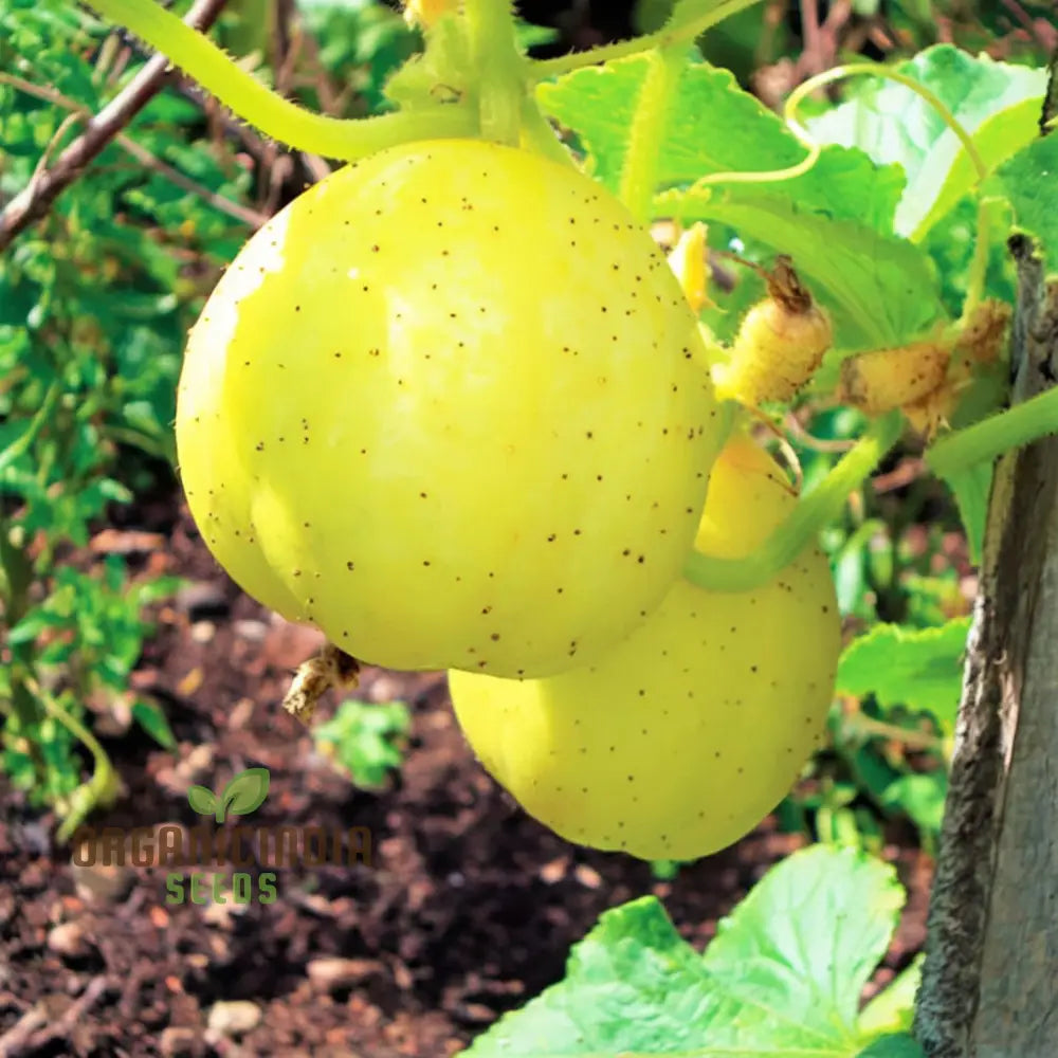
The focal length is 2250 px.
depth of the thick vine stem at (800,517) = 36 cm
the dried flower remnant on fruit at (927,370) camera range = 37 cm
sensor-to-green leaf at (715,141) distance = 38 cm
